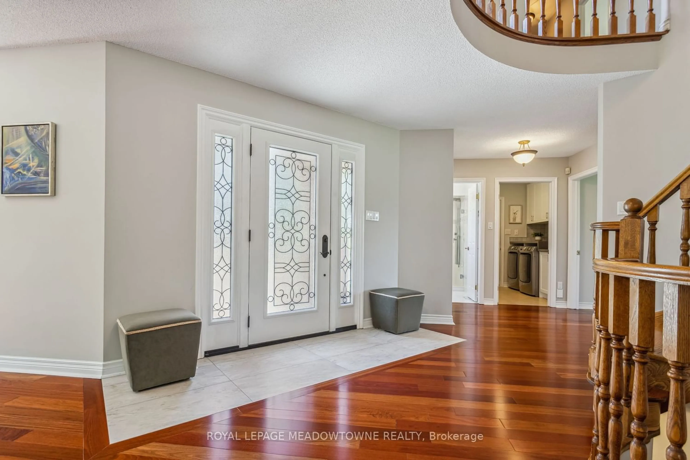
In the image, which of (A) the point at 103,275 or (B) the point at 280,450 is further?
(A) the point at 103,275

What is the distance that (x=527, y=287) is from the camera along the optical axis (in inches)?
274

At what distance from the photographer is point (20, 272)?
2.62 meters

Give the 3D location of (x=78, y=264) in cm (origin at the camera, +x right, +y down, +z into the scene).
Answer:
(-193, 25, 257)

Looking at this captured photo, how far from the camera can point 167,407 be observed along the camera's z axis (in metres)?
2.13

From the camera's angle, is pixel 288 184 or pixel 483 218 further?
pixel 483 218

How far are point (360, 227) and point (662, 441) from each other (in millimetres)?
2894

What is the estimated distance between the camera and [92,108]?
2572mm

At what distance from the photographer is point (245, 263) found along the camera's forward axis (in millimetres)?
3193

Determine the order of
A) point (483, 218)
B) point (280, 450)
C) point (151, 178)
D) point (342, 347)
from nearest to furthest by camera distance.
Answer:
point (280, 450)
point (151, 178)
point (342, 347)
point (483, 218)

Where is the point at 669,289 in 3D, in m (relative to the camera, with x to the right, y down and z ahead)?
(0.80, 0.15, 0.87)

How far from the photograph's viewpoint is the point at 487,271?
576 centimetres

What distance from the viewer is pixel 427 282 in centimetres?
446

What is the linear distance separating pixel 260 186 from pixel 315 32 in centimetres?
141

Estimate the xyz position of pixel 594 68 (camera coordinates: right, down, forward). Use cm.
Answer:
(201, -131, 287)

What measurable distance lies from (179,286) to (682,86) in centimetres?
404

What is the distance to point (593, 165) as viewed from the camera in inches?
193

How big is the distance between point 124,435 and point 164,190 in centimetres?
169

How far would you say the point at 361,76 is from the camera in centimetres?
302

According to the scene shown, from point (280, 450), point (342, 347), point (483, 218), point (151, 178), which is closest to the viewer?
point (280, 450)

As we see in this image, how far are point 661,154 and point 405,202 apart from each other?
2428mm

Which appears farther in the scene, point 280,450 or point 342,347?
point 342,347

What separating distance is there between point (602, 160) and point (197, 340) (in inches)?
142
